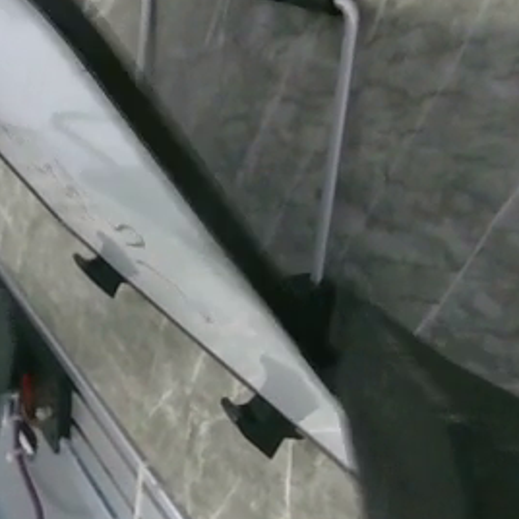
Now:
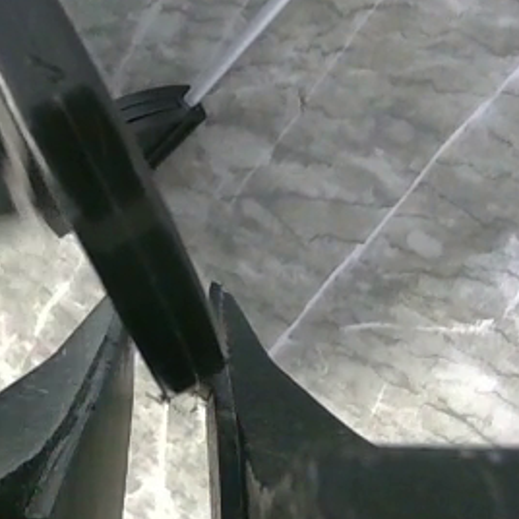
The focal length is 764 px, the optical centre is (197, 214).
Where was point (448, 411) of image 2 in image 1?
hidden
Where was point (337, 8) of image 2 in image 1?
[409, 95]
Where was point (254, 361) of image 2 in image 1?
on the gripper
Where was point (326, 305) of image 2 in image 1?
hidden
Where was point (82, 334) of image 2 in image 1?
on the gripper
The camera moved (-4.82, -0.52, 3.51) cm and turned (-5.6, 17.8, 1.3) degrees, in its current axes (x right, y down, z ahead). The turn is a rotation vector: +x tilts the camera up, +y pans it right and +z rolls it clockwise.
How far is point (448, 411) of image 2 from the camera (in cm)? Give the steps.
In image 1: hidden, so can't triangulate
Estimated depth ≈ 21.1 cm
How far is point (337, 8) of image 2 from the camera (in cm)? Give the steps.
In image 1: (409, 95)
Lens distortion: small
Without the rotation = (409, 95) rotated by (5.6, -17.8, -1.3) degrees = (164, 20)
Disparity in x = 164 - 337 = -173 px
Pixels from centre = 164 - 197 = -33 px
Depth = (focal length × move right - pixels from centre × move ahead) / disparity = (764 × (-4.82) - (-33) × 3.51) / (-173) = (-3682.48 - (-115.83)) / (-173) = -3566.65 / (-173) = 20.6 cm
